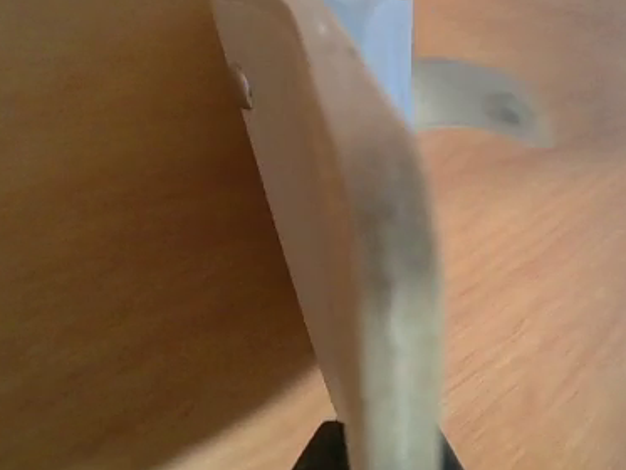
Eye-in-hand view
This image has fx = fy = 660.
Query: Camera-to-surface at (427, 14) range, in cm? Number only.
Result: 19.5
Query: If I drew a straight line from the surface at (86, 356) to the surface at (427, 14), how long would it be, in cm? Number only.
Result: 13.9
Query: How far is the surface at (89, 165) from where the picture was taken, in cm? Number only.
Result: 11.4
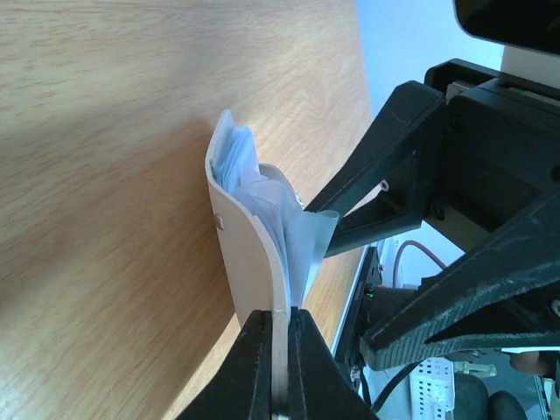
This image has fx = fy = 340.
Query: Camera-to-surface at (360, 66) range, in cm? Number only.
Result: 50.4
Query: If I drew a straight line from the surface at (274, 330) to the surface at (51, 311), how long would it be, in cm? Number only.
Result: 7.8
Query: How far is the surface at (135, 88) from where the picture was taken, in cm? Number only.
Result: 14.1
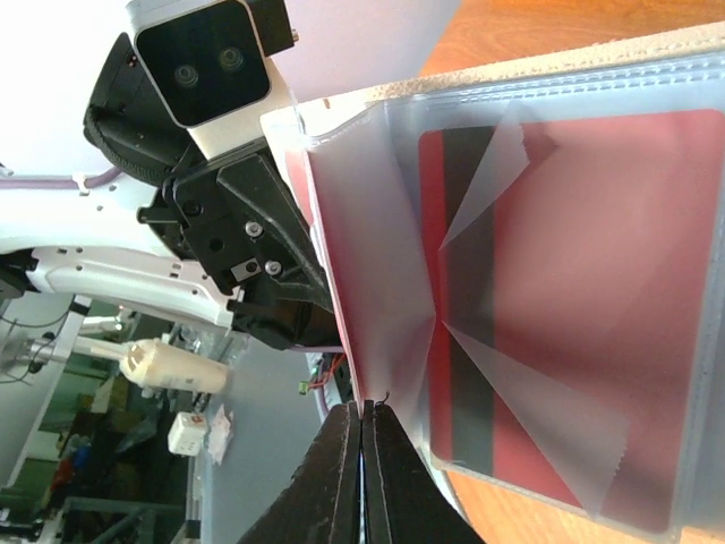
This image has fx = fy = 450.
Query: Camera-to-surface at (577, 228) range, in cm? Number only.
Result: 8.7
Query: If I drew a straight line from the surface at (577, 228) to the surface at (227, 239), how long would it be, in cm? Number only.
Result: 15.8
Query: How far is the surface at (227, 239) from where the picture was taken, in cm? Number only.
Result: 20.6
